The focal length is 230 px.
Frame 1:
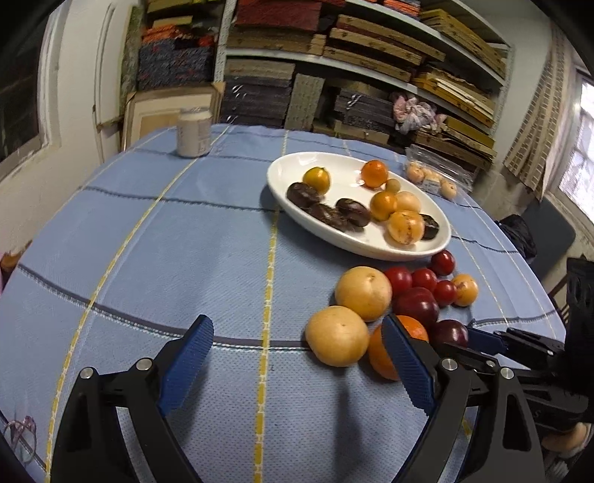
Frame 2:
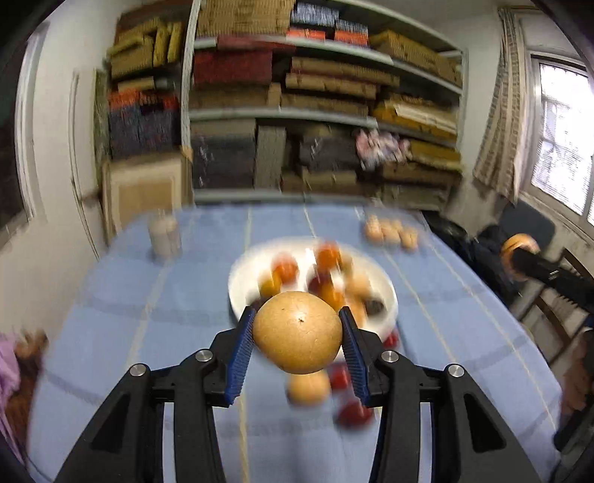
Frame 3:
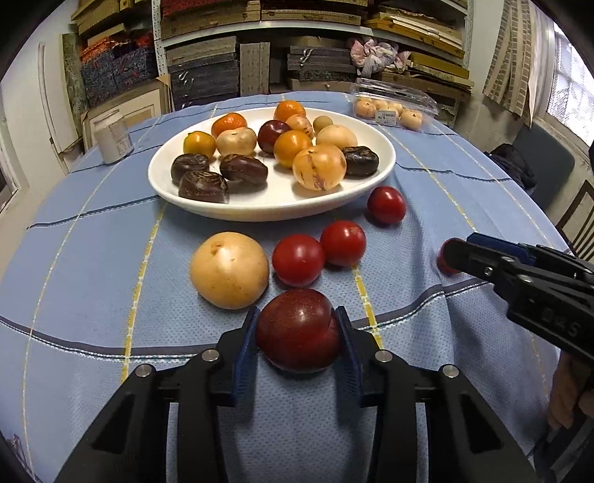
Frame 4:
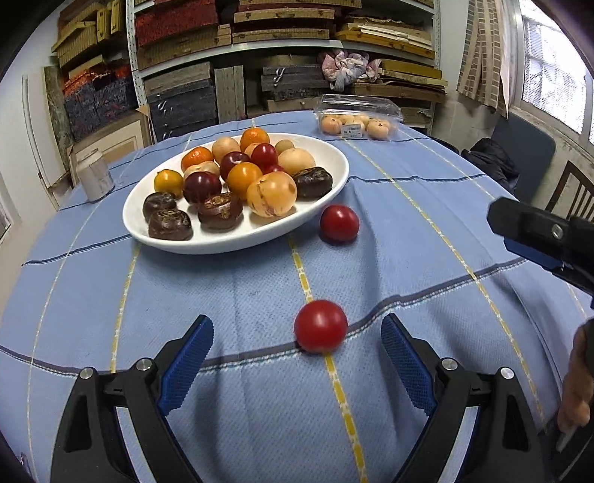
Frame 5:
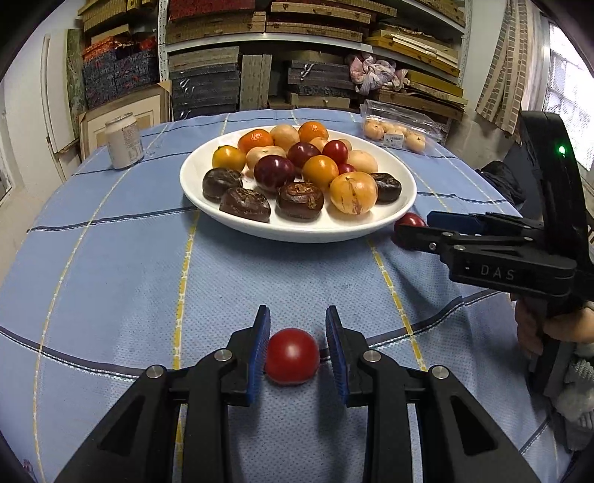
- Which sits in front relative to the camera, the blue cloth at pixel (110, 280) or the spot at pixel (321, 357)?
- the spot at pixel (321, 357)
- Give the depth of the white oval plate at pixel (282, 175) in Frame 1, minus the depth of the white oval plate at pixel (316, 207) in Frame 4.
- 13.0cm
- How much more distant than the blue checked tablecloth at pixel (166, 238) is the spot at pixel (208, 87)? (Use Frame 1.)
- 79.3cm
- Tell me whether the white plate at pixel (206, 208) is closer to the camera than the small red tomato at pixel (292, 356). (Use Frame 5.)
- no
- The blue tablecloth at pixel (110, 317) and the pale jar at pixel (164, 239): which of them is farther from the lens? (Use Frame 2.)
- the pale jar
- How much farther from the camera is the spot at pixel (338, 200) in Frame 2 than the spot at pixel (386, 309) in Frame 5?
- 130.8cm
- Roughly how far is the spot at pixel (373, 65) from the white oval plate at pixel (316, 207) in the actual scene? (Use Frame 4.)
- 141.2cm
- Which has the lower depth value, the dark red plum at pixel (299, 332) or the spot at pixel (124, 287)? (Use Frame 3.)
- the dark red plum at pixel (299, 332)
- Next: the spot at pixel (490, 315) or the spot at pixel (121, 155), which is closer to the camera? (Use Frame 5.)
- the spot at pixel (490, 315)
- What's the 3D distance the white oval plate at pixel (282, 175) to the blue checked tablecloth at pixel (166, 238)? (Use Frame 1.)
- 16.8cm
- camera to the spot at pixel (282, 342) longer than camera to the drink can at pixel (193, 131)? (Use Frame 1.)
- no
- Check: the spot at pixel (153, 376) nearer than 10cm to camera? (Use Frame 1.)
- yes
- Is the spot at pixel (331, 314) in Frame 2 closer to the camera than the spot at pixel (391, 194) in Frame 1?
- yes
